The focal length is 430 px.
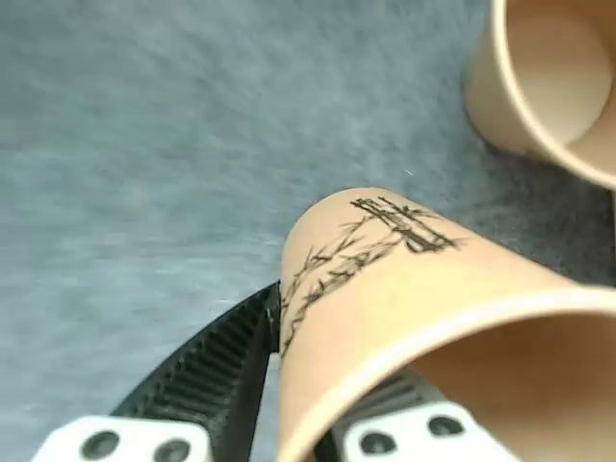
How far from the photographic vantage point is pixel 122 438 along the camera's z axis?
0.072 metres

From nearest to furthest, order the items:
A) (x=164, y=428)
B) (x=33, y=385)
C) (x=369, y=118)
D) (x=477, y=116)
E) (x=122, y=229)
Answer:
(x=164, y=428) < (x=477, y=116) < (x=369, y=118) < (x=122, y=229) < (x=33, y=385)

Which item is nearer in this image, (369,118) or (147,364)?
(369,118)

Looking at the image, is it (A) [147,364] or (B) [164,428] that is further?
(A) [147,364]

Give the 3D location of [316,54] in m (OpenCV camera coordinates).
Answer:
(0.004, -0.074, 0.182)

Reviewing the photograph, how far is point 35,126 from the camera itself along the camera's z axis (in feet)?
0.669

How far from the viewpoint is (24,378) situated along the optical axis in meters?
0.234

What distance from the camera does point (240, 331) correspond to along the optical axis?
0.111m

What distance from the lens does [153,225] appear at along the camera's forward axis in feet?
0.680

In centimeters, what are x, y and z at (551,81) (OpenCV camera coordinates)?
(9.7, -6.0, 17.4)

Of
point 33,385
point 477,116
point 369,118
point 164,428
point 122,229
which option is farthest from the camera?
point 33,385

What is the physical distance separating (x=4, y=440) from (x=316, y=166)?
0.235 m

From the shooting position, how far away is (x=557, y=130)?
17.7 centimetres

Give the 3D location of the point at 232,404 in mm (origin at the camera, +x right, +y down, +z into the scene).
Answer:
(-15, 35, 87)

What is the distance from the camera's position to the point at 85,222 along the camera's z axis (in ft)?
0.692

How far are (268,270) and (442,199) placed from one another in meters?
0.085

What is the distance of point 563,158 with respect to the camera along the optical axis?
0.098m

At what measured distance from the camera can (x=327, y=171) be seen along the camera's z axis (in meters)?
0.192

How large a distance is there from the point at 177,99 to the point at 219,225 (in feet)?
0.193

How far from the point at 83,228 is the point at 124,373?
7.8cm

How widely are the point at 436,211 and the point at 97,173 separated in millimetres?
156

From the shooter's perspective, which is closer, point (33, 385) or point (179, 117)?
point (179, 117)

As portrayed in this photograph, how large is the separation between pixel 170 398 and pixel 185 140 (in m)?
0.136
